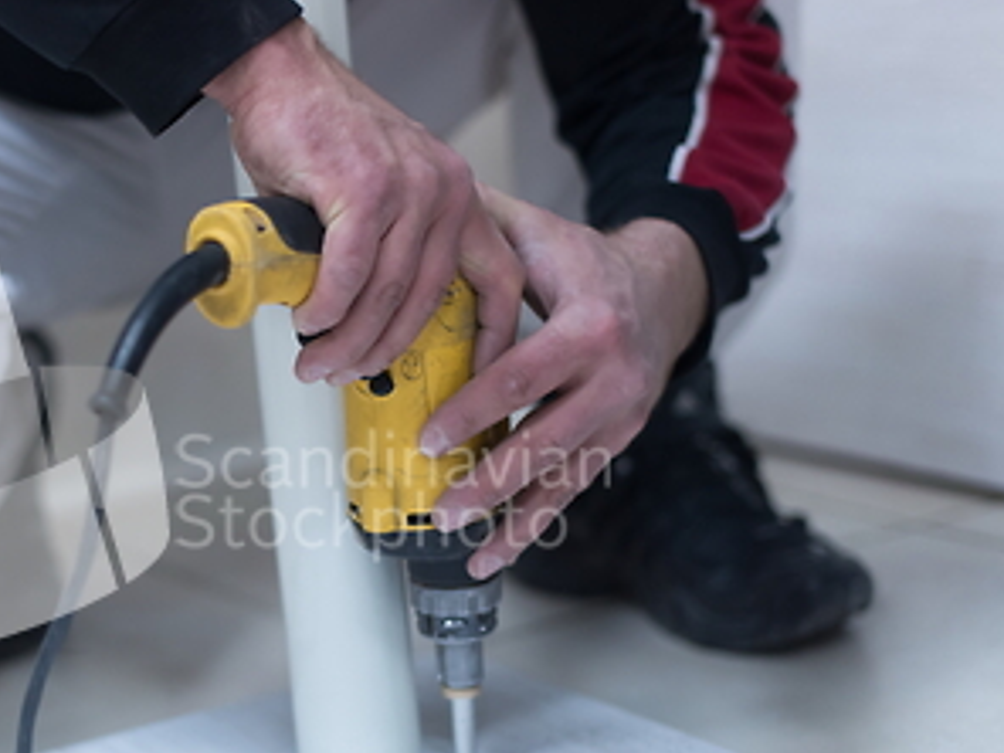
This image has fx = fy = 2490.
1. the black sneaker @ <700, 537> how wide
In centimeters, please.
About 12.3 cm.
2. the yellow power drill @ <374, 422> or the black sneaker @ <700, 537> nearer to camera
Closer: the yellow power drill
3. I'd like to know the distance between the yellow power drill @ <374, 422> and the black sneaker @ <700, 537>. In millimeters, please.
Best guess: 384 mm.
